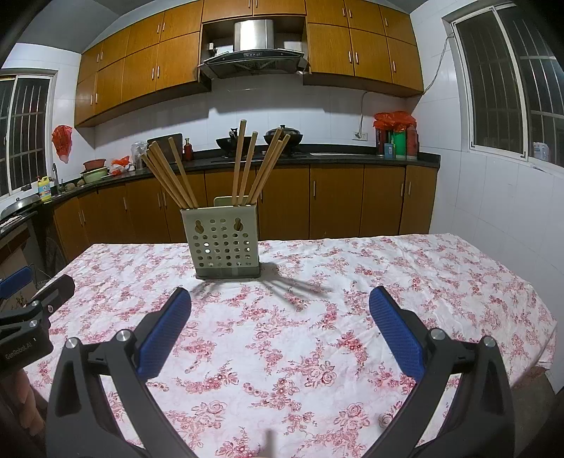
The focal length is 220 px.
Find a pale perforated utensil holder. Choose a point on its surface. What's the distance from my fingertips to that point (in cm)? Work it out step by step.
Where the fingertips would meet: pixel (282, 289), depth ≈ 12.9 cm
Pale perforated utensil holder: pixel (224, 252), depth ≈ 38.3 cm
Ahead = object depth - fingertip depth = 38.3 - 12.9 = 25.4 cm
Right of the fingertips ≈ -10.3 cm
Down from the fingertips ≈ 0.4 cm
Distance = √(ahead² + right² + down²) = √(25.4² + (-10.3)² + 0.4²) = 27.4 cm
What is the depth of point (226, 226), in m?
0.362
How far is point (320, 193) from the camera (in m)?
1.561
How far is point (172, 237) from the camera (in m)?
1.650
